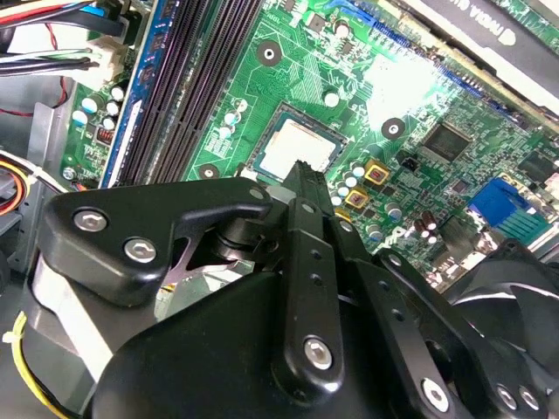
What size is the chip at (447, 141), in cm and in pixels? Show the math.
Real span ≈ 1.7 cm
Opposite edges: (435, 158), (456, 131)
Span in pixels = √((456 − 435)² + (158 − 131)²) = 34 px
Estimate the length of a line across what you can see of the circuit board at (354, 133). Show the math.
Real span ≈ 15.3 cm
Opposite edges: (234, 77), (477, 192)
Span in pixels = √((477 − 234)² + (192 − 77)²) = 269 px
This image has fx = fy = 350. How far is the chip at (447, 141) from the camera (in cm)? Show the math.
Depth = focal length × real span / span in pixels = 350 × 1.7 / 34 = 17.5 cm
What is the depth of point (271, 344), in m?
0.07
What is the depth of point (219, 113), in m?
0.18
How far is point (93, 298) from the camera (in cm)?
6.9
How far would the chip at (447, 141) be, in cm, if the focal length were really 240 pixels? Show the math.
Depth = focal length × real span / span in pixels = 240 × 1.7 / 34 = 12.0 cm
